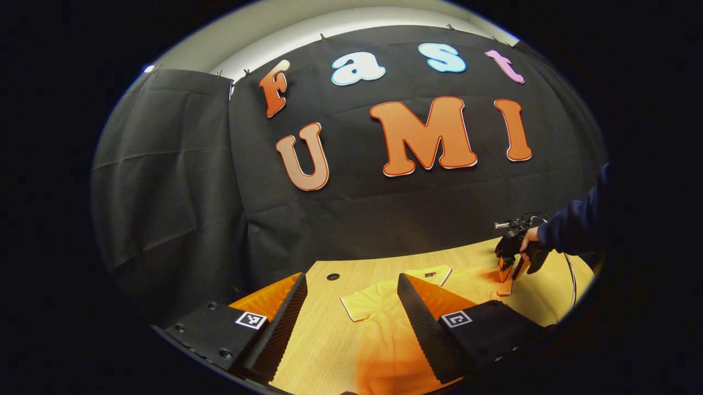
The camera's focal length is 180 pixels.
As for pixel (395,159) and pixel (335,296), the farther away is pixel (395,159).
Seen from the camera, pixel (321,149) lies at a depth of 70 centimetres.
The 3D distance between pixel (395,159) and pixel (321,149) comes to 31 centimetres.
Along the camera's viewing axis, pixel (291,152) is 74 centimetres out.
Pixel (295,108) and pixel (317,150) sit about 27 centimetres from each other.
